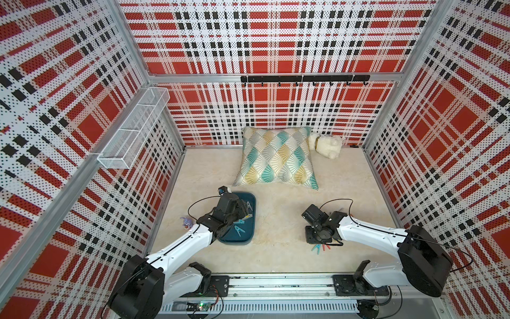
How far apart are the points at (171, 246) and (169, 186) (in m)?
0.703
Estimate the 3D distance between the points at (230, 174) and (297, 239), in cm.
49.7
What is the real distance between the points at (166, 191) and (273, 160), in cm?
63.5
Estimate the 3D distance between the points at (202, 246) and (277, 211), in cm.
46.8
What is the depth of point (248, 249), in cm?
83.7
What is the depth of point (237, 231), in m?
0.876
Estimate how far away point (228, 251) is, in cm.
83.3
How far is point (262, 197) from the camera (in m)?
0.989
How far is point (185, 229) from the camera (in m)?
0.878
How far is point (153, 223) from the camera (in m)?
0.961
